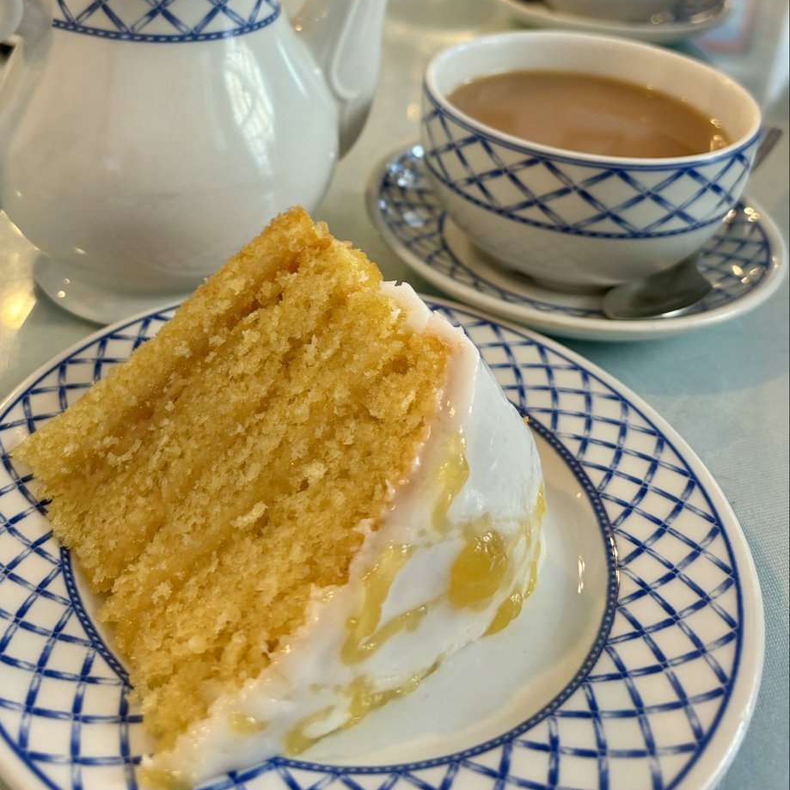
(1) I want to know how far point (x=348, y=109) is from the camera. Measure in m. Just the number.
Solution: 0.482
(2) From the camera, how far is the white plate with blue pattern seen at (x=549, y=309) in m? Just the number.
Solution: 0.467
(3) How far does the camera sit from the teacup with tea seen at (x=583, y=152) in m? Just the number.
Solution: 0.481
